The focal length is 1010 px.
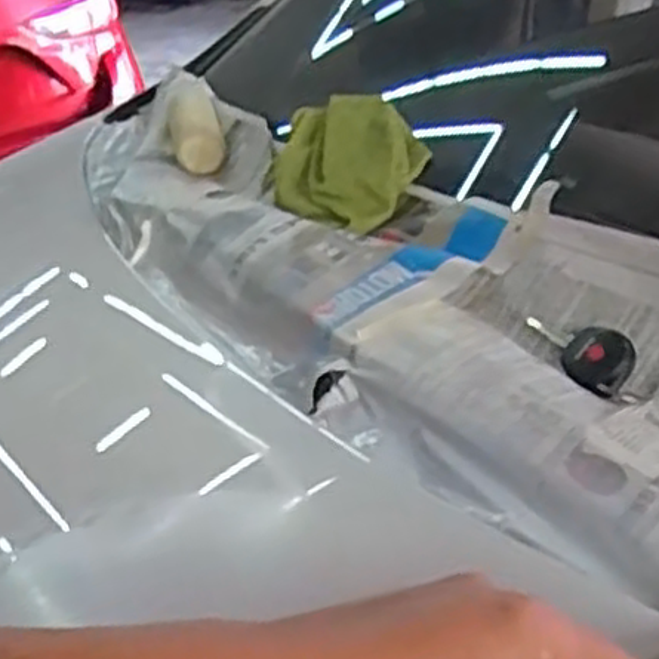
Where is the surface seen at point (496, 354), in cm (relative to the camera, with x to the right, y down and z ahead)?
(11.0, 1.7, 66.8)

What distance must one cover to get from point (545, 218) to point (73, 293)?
132.1cm

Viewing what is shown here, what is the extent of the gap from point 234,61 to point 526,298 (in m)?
0.904

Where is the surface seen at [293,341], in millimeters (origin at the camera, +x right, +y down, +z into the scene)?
(-26, 9, 747)

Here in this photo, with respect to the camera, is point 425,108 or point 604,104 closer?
point 425,108

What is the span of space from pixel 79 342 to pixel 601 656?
1.703m

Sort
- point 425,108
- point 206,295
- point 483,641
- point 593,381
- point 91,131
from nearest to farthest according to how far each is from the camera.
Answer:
point 483,641 < point 593,381 < point 206,295 < point 91,131 < point 425,108

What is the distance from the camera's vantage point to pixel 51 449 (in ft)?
6.444

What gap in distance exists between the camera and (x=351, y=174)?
0.876 meters

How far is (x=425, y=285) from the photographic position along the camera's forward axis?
2.420ft

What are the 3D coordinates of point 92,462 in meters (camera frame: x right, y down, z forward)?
(-0.471, 0.266, 1.995)

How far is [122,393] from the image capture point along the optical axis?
1.936 meters

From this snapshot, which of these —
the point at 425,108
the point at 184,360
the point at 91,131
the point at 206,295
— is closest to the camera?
the point at 206,295

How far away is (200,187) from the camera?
1.035 metres

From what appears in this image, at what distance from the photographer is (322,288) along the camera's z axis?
2.506ft

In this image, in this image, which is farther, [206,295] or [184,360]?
[184,360]

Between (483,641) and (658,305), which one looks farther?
(658,305)

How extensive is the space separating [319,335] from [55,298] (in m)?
1.281

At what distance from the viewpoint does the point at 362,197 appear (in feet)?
2.820

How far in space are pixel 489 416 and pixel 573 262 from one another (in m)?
0.161

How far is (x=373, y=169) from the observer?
2.812 ft

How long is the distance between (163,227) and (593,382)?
18.70 inches

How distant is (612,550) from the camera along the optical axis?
1.764ft
